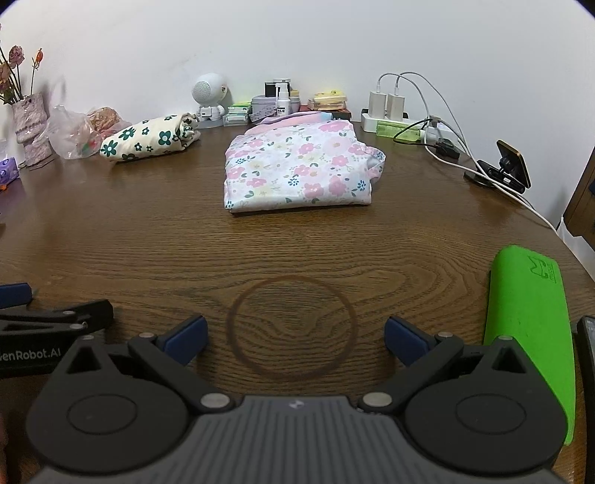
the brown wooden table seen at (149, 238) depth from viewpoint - 23.5 centimeters
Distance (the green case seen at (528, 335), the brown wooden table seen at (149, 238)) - 30.4 centimeters
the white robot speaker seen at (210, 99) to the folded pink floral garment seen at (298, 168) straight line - 43.5 centimeters
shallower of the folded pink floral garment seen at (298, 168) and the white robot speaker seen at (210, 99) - The folded pink floral garment
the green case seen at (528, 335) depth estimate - 11.5 centimeters
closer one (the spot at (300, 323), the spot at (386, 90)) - The spot at (300, 323)
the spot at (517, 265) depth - 16.0 centimeters
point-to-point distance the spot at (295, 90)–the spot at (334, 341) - 58.8 centimeters
